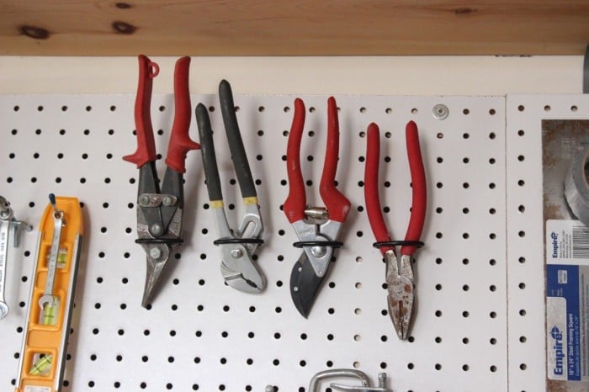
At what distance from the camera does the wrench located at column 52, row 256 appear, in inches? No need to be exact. 39
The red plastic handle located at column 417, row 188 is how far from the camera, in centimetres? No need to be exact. 98
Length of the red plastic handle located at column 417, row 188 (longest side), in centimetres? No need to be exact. 13
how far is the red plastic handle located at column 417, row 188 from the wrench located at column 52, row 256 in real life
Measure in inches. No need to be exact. 15
